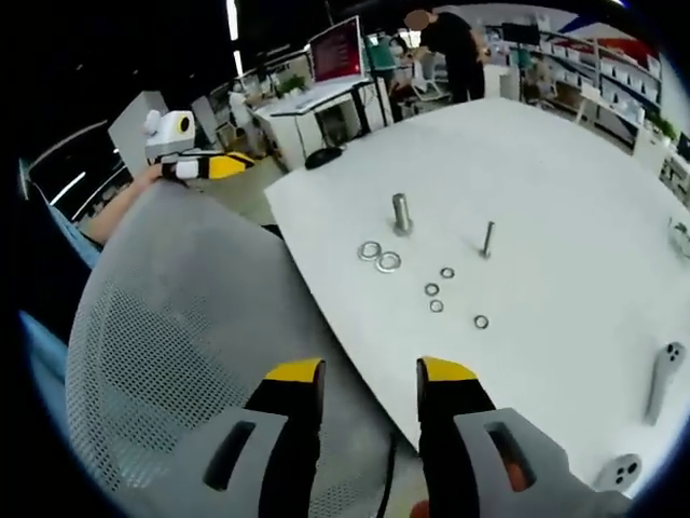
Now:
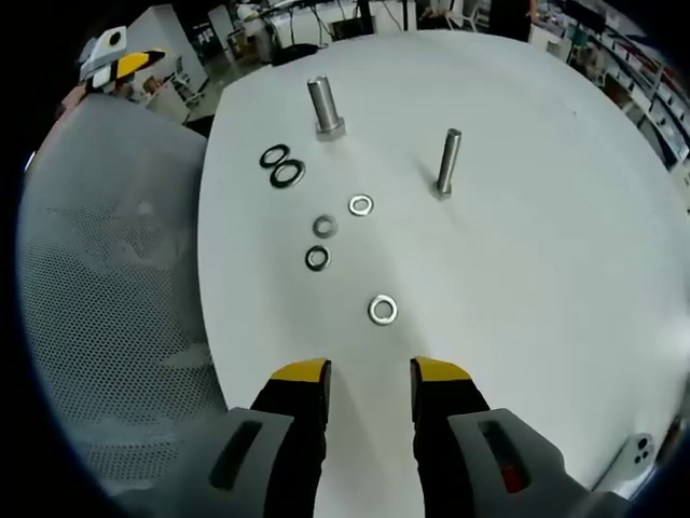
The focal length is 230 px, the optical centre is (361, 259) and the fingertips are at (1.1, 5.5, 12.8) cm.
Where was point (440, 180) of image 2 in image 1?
[485, 249]
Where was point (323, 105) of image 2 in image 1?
[403, 214]
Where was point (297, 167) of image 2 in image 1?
[393, 257]
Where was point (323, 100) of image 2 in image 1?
[403, 211]
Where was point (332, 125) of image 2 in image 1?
[407, 226]
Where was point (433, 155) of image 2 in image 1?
[475, 232]
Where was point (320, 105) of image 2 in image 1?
[401, 215]
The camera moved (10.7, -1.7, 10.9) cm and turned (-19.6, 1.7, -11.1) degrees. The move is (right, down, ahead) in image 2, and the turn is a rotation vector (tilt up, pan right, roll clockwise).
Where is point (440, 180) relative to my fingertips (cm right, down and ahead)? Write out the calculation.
Same point in image 1: (485, 249)
Lens distortion: too large to triangulate
Estimated depth ≈ 15.3 cm
Right of the camera ≈ 5.7 cm
Down from the camera ≈ -5.7 cm
From the fingertips = (right, down, depth) - fingertips = (5.7, -5.7, 15.3) - (1.1, 5.5, 12.8) = (4.6, -11.2, 2.5) cm
Between the fingers? no
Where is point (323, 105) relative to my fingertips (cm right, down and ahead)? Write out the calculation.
Same point in image 1: (403, 214)
Lens distortion: too large to triangulate
Estimated depth ≈ 17.1 cm
Right of the camera ≈ -3.4 cm
Down from the camera ≈ -13.9 cm
From the fingertips = (right, down, depth) - fingertips = (-3.4, -13.9, 17.1) - (1.1, 5.5, 12.8) = (-4.5, -19.4, 4.3) cm
Between the fingers? no
